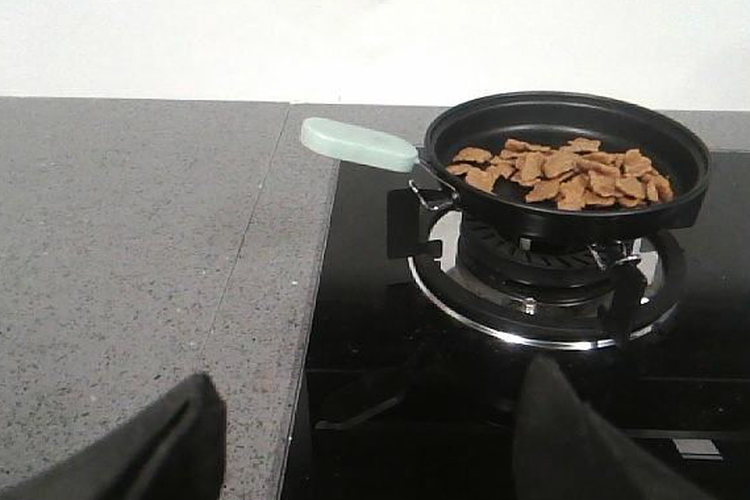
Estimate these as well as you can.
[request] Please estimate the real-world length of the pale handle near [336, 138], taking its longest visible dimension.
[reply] 63 millimetres
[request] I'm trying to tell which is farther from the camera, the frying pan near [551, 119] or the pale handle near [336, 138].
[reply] the frying pan
